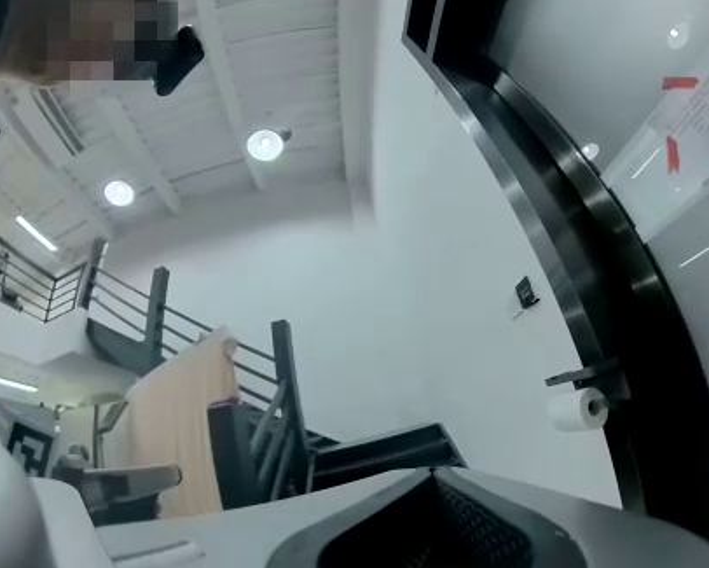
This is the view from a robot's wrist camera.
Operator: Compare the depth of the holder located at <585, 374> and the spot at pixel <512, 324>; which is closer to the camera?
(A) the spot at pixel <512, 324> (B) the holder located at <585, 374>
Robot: (B)
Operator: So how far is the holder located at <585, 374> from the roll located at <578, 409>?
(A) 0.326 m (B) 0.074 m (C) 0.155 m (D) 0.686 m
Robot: (B)
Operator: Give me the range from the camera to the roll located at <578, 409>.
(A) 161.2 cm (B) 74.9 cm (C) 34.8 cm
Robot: (C)
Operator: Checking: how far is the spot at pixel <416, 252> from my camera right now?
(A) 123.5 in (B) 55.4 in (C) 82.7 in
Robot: (C)
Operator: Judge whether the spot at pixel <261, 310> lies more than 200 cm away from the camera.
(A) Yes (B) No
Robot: (A)
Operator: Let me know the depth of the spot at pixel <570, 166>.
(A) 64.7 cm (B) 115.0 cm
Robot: (A)
